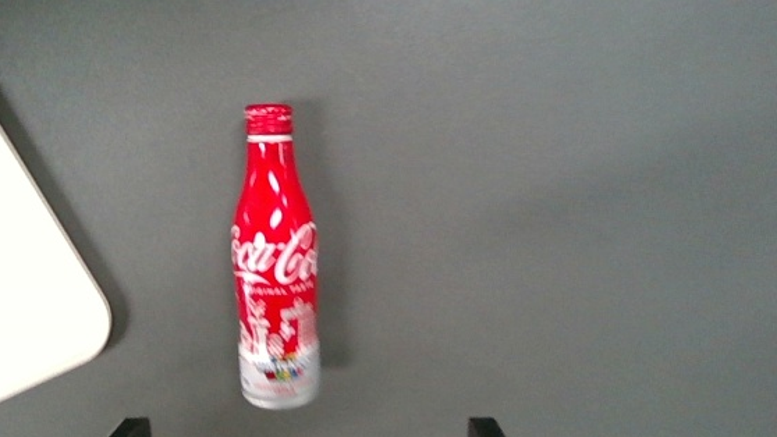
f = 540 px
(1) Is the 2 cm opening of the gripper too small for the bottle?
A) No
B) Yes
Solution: B) Yes
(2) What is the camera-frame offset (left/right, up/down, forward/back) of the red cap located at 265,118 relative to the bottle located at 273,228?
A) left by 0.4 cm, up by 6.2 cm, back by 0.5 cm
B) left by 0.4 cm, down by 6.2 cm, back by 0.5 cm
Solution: A) left by 0.4 cm, up by 6.2 cm, back by 0.5 cm
